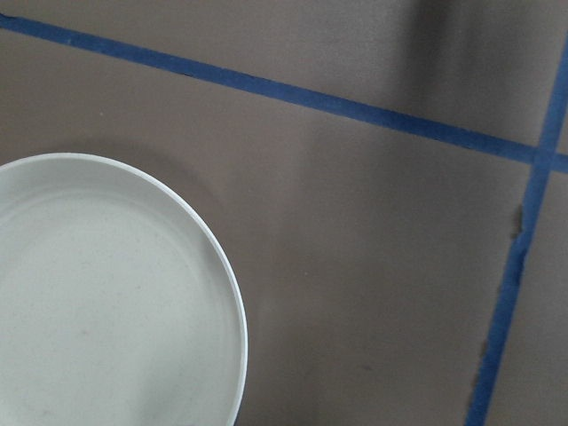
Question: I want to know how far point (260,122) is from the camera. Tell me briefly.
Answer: Looks like 9 inches.

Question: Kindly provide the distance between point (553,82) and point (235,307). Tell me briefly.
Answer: About 8 inches, straight-line.

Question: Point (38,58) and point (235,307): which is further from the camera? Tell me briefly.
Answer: Point (38,58), it's more distant.

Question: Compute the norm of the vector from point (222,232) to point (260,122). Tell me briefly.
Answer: I'd say 3 inches.

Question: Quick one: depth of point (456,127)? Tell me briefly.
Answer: I'd say 9 inches.

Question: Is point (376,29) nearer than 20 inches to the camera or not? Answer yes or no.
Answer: Yes.

